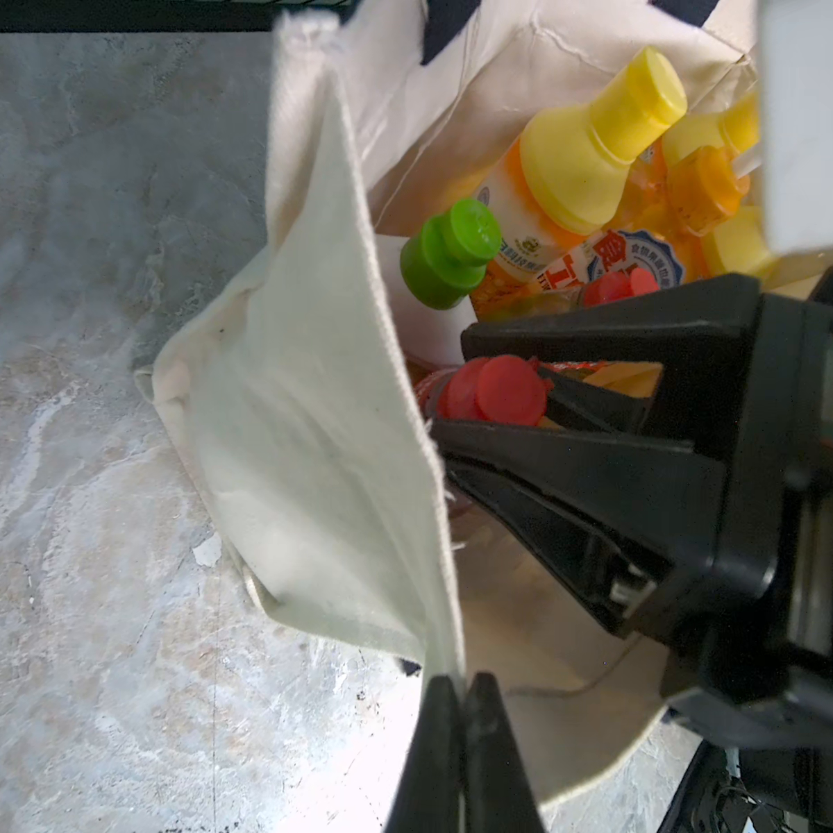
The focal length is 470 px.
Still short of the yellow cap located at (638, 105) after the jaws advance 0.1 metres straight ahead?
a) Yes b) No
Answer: a
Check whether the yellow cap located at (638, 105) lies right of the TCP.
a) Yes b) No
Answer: a
